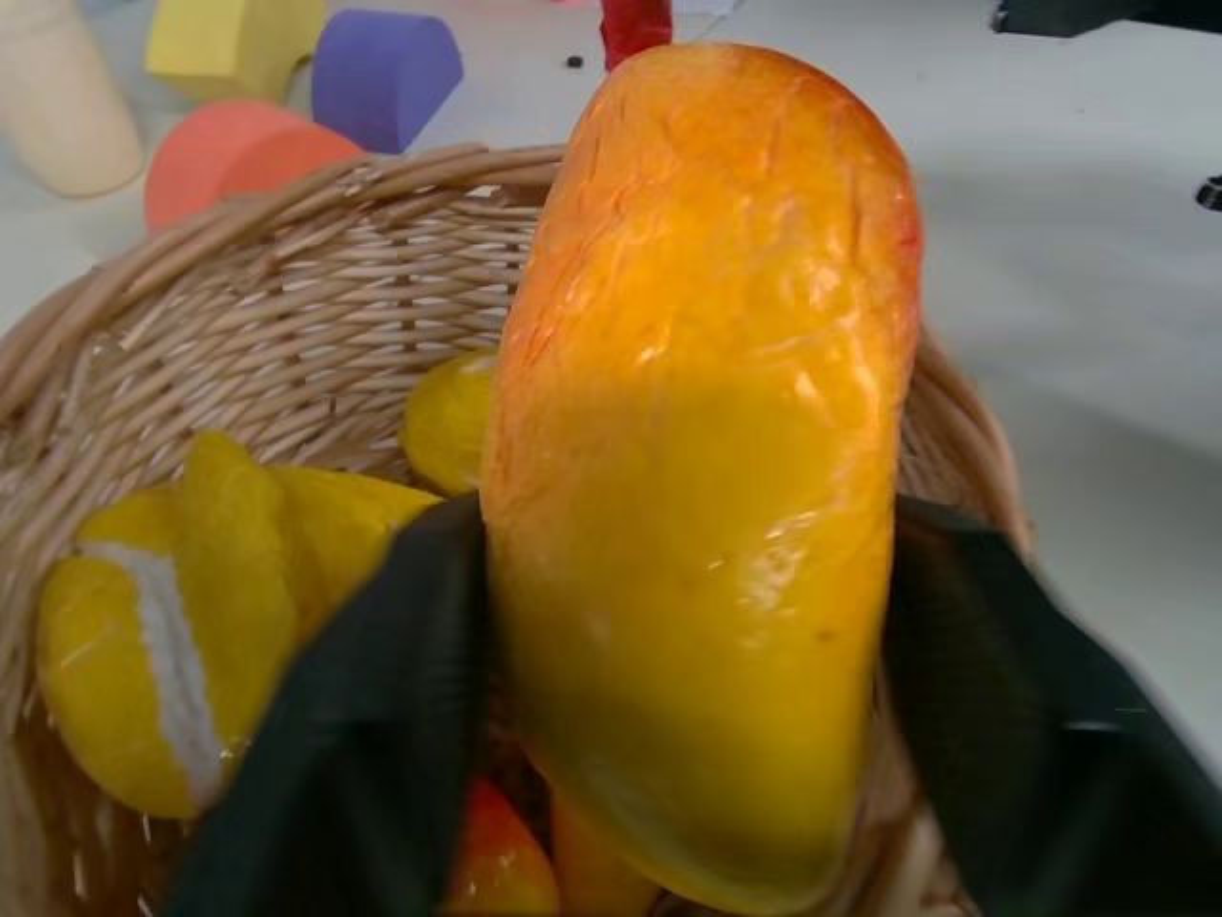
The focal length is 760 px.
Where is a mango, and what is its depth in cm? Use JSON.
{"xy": [715, 325], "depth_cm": 6.7}
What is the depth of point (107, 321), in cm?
17.5
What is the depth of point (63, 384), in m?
0.17
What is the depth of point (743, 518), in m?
0.07
